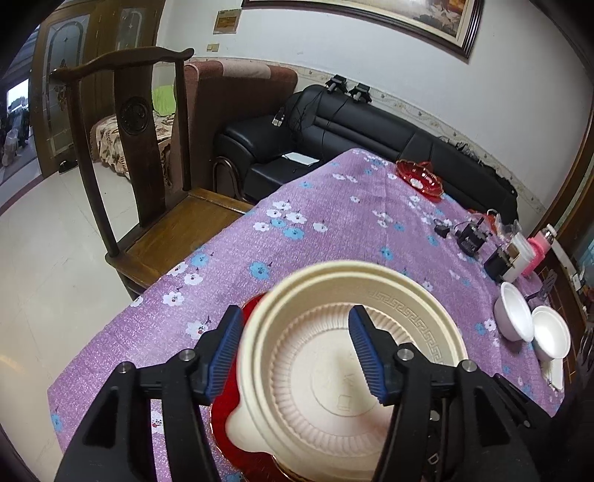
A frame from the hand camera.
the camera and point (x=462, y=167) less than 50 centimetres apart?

No

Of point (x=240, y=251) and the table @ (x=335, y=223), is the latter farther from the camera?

Yes

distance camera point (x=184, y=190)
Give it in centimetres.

74.5 centimetres

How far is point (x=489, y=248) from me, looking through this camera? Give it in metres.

0.464 metres

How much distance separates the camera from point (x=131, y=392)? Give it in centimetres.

4.9 centimetres

